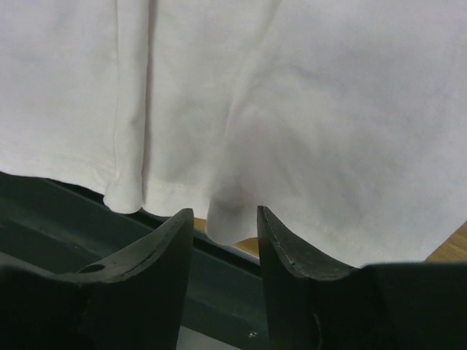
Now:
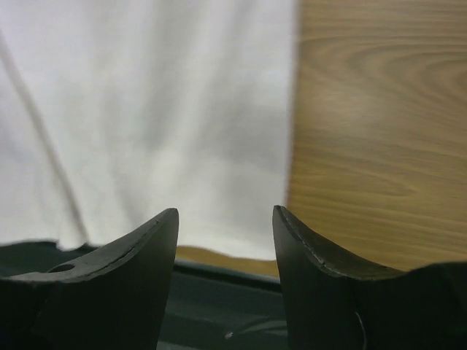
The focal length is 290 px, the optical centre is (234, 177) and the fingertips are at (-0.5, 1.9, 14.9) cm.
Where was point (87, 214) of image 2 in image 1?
[156, 173]
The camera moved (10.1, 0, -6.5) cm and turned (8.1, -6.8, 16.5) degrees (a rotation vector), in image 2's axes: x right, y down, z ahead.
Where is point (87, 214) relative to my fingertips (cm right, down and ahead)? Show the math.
Match in image 1: (156, 173)
Lens distortion: small
With the camera's turn undone = (156, 173) rotated by (-8.1, 6.8, -16.5) degrees = (199, 231)
Shift in x = 199 − 87 = 112 px
Pixels from centre = 199 − 234 = -35 px
Depth = (focal length × move right − pixels from centre × move ahead) ÷ shift = (290 × 10.1 − (-35) × (-6.5)) ÷ 112 = (2929 − 227.5) ÷ 112 = 2701.5 ÷ 112 = 24.1 cm
Right of the camera ≈ -12.4 cm
Down from the camera ≈ 3.2 cm
Offset = (right, down, depth) − fingertips = (-12.4, 3.2, 24.1) − (-0.5, 1.9, 14.9) = (-11.9, 1.3, 9.2) cm
Between the fingers? no
